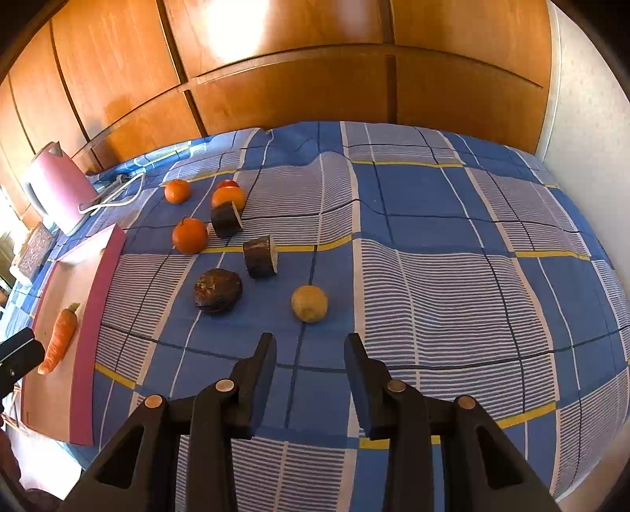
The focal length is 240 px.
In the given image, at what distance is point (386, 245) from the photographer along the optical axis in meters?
0.203

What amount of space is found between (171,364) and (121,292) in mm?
134

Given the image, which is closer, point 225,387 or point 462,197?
point 225,387

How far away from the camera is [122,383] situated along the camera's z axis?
15.2 centimetres

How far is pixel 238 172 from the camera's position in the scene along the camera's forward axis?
0.324m

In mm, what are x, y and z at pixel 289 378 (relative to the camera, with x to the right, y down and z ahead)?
(-13, 68, 148)

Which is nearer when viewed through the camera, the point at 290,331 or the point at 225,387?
the point at 225,387

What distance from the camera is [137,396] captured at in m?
0.144

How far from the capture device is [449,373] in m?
0.130

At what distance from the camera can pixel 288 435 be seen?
0.125m

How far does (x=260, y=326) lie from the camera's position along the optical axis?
6.95 inches

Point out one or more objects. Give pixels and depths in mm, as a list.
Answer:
- yellowish round fruit (309,303): 163 mm
- dark wrinkled fruit (216,291): 177 mm

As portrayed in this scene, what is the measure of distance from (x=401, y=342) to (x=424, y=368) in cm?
2.4

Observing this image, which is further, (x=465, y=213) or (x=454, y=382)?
(x=465, y=213)

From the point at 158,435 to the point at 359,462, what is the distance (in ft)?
0.372

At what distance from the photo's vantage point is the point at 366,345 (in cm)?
15.0

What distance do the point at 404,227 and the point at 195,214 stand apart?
0.252 m

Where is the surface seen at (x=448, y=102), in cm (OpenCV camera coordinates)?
(26.4, -32.6, 31.7)
